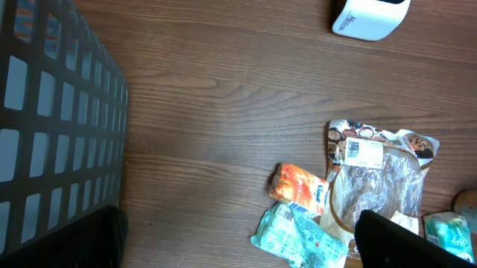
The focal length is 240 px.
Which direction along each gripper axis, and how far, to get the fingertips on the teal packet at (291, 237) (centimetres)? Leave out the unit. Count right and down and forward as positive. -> (+7.2, +20.4, +16.8)
